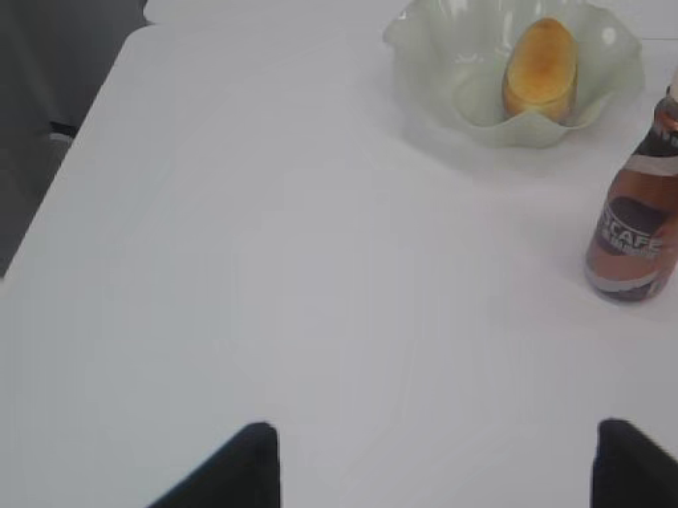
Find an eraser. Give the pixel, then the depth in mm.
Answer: I don't see the eraser anywhere in the frame.
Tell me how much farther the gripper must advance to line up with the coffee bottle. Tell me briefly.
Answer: The coffee bottle is 264 mm ahead.
